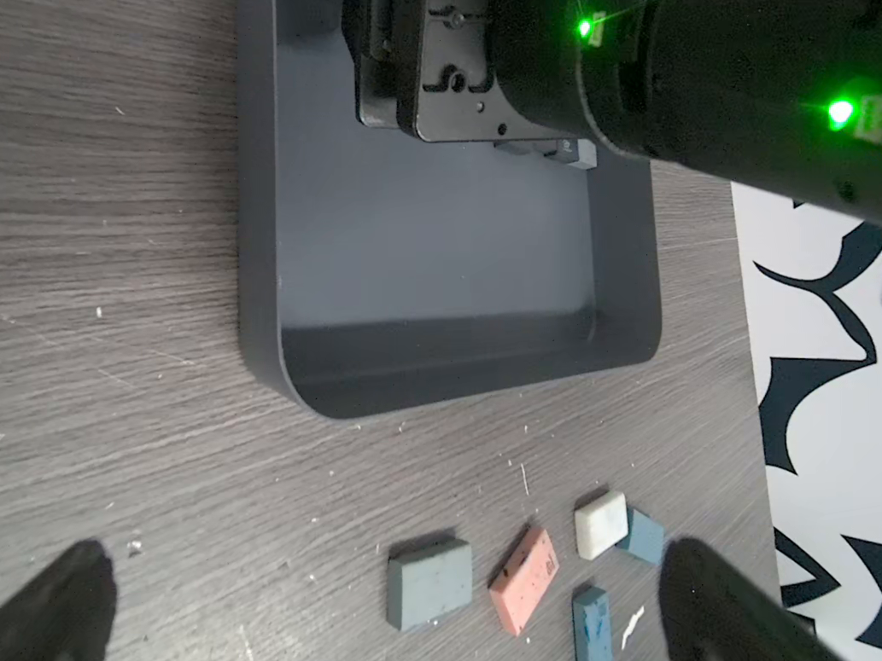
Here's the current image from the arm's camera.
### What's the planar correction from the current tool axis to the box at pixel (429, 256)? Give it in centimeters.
It's 2.7 centimeters to the right and 4.1 centimeters down.

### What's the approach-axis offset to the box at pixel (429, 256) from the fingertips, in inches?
Roughly 7.5 inches ahead of the tips.

